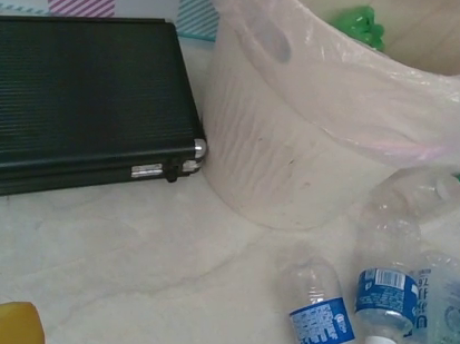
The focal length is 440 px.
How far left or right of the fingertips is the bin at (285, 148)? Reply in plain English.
1.0 inches to the right, more or less.
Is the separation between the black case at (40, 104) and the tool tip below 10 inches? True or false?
false
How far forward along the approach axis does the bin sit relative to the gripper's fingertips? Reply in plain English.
10.8 inches or so.
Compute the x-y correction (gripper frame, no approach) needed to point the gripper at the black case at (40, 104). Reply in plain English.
You'd move 8.7 inches to the left and 2.8 inches down.
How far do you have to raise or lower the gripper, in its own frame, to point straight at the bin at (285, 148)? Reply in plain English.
For the arm to point straight at the bin at (285, 148), its up/down shift in the gripper's frame is 3.3 inches down.
